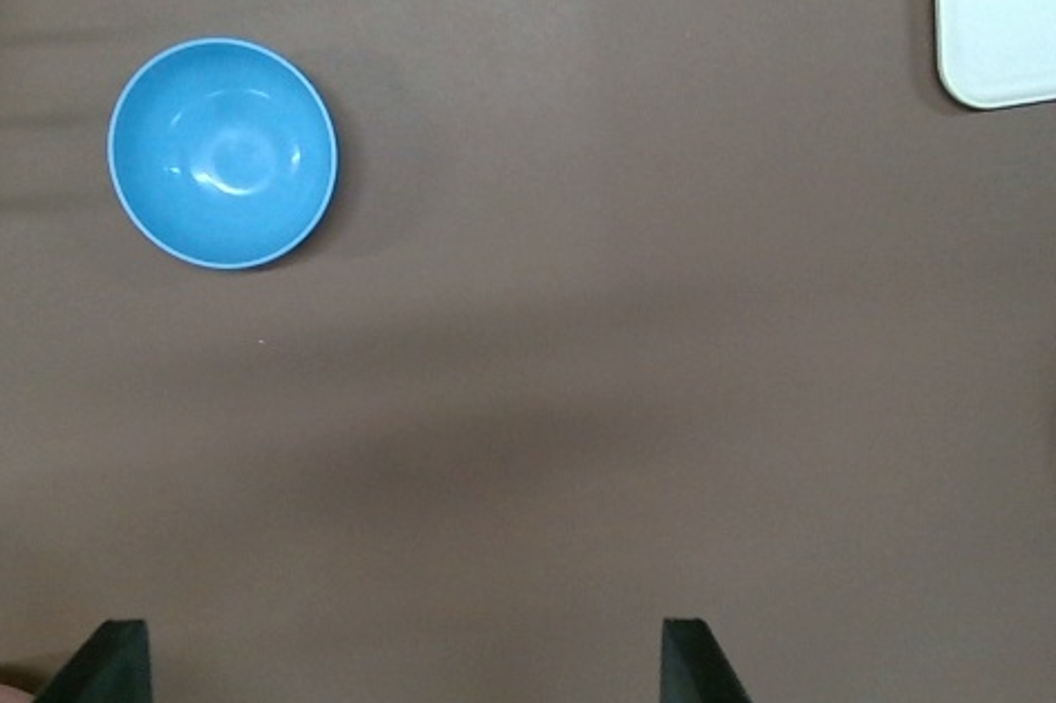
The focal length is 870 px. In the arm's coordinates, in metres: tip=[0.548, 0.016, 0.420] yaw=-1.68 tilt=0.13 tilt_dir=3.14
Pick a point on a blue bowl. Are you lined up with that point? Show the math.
Blue bowl: at (220, 133)
Where the gripper would land: (438, 264)
Error right in the picture: about -0.136 m
Error up in the picture: about 0.090 m
Picture right, in the arm's axes = (cos(yaw), sin(yaw)) = (cos(-1.68), sin(-1.68)) = (-0.109, -0.994)
Picture up, in the arm's axes = (-sin(yaw), cos(yaw)) = (0.994, -0.109)
Move = error right * picture right + error up * picture up = -0.136 * (-0.109, -0.994) + 0.090 * (0.994, -0.109) = (0.104, 0.125) m
Target = tip + move = (0.548, 0.016) + (0.104, 0.125) = (0.652, 0.141) m
Length of the move = sqrt(0.104^2 + 0.125^2) = 0.163 m
Lined up (within 0.02 m)? 0.163 >= 0.02, so no
